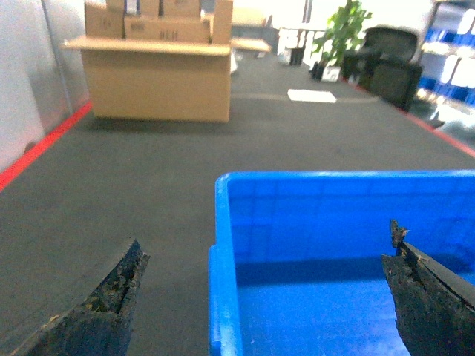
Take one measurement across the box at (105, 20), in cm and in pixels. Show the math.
Physical size ≈ 11.4 cm
Opposite edges: (85, 19), (123, 21)
Apparent size = √((123 - 85)² + (21 - 19)²) = 38 px
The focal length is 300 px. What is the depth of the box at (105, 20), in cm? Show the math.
Depth = focal length × physical size / apparent size = 300 × 11.4 / 38 = 90.0 cm
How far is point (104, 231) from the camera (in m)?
0.541
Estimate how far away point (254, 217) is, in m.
0.414
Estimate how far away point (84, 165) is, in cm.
74.9
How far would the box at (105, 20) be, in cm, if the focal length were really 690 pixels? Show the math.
Depth = focal length × physical size / apparent size = 690 × 11.4 / 38 = 207.0 cm
